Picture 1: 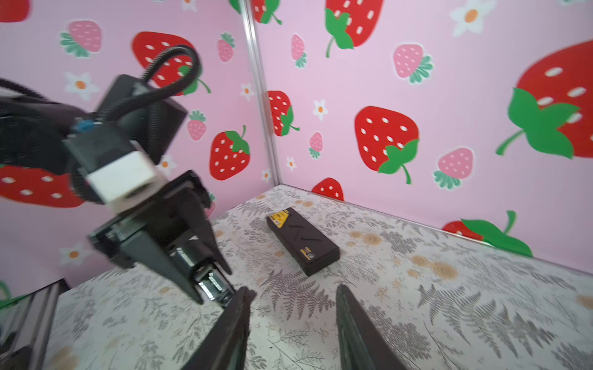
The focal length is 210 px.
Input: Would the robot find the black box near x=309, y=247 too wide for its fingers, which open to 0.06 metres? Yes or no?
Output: Yes.
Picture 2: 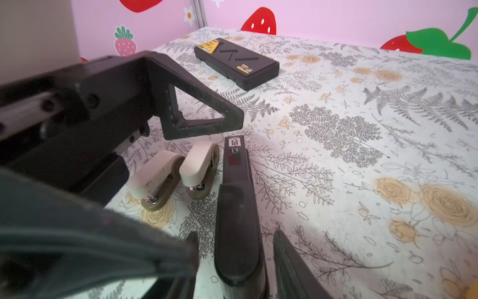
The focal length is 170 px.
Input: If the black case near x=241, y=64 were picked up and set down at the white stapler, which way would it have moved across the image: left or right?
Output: Left.
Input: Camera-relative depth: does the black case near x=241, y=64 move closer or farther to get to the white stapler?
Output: Closer.
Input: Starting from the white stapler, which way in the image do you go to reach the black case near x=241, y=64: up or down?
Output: Up.
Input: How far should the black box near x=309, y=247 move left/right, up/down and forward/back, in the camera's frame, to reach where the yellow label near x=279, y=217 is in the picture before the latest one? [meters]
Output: Left: 0.080 metres, then up: 0.039 metres, then forward: 0.140 metres.
